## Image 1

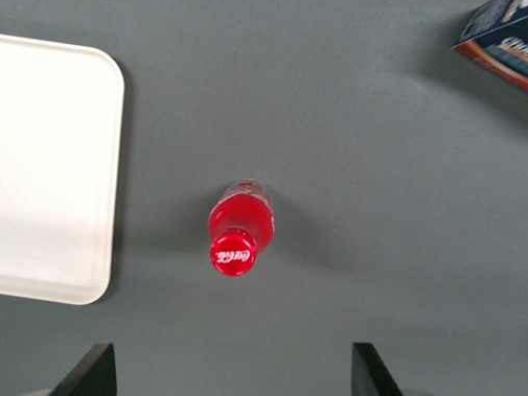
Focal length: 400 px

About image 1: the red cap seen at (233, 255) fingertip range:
9.8 centimeters.
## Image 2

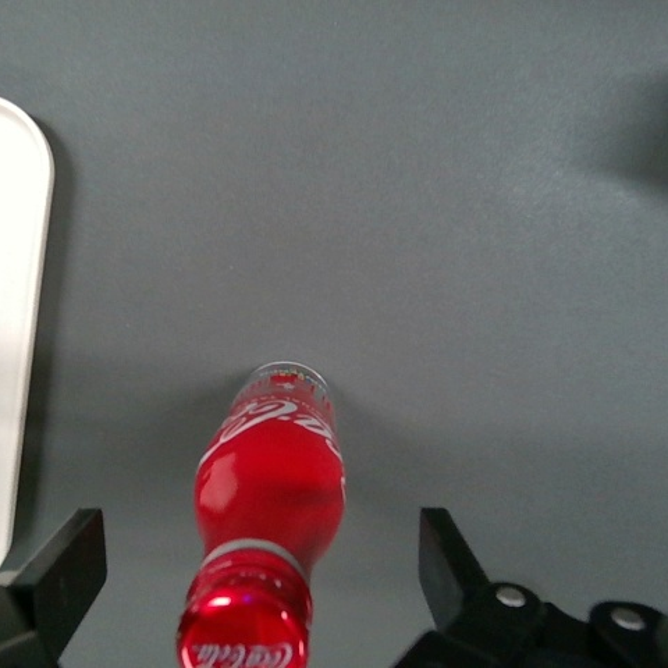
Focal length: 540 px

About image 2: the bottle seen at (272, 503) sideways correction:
0.4 centimeters to the right.
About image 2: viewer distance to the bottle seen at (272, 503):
15.4 centimeters.
